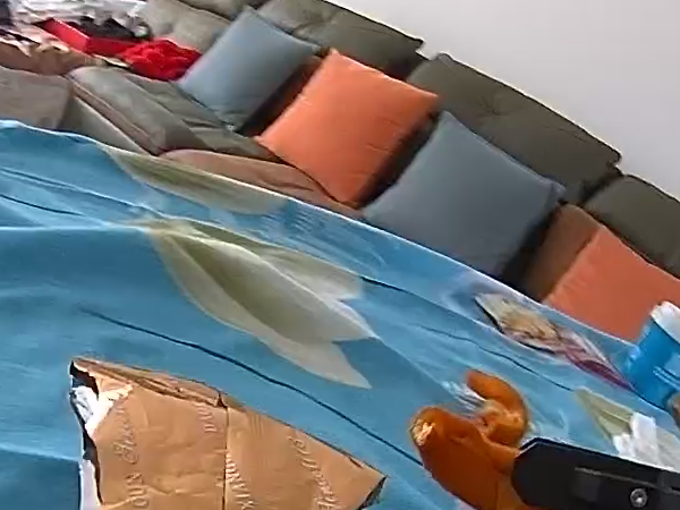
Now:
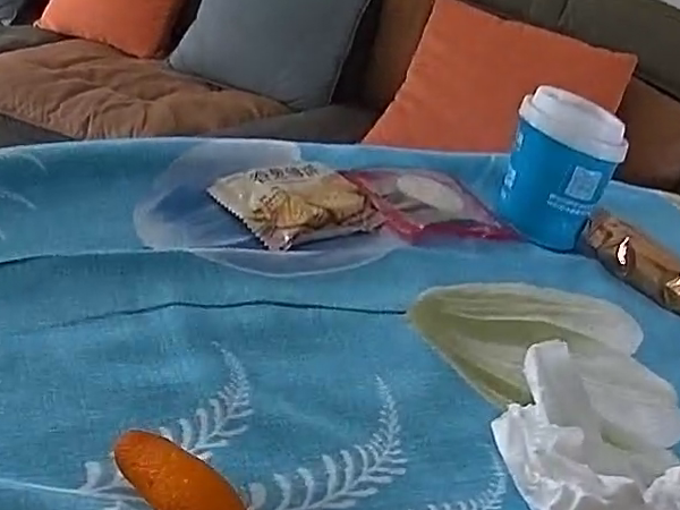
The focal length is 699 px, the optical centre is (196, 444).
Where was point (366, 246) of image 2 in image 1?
[553, 357]
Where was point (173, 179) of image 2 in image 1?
[455, 283]
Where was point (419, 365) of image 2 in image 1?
[578, 411]
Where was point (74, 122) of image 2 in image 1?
hidden
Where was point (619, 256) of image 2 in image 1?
out of view
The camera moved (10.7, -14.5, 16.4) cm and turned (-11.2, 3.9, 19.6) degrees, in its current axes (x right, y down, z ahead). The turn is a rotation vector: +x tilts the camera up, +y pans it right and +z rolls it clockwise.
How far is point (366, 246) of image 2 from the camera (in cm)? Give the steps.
In image 1: (553, 357)
Lens distortion: too large to triangulate
Estimated depth ~ 27.9 cm
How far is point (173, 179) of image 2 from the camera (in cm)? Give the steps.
In image 1: (455, 283)
Lens distortion: too large to triangulate
Estimated depth ~ 29.1 cm
